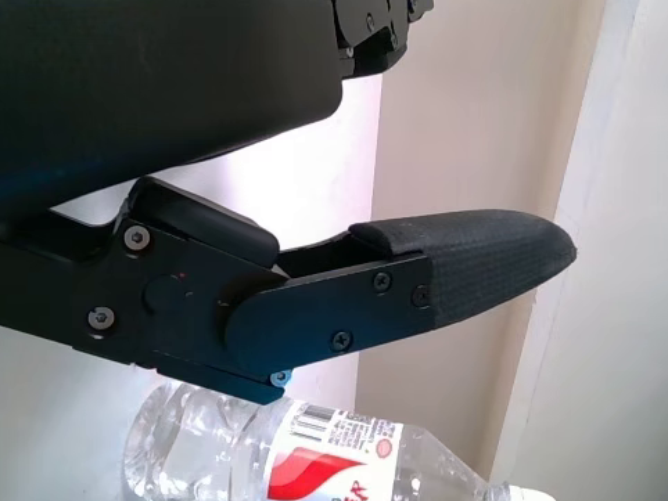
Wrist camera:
Is it the bottle at (337, 483) or the surface at (602, 368) that's farther from the camera?
=> The surface at (602, 368)
Of the two, the surface at (437, 341) and the surface at (196, 500), which is closest to the camera?
=> The surface at (196, 500)
how much behind the surface at (101, 460) is the surface at (593, 363)
=> 49.0 cm
Which one is more distant from the lens: the surface at (259, 471) or the surface at (628, 13)?
=> The surface at (628, 13)
Find the real distance, not the image one, between the surface at (437, 341) and the bottle at (337, 483).
=> 56.0 cm
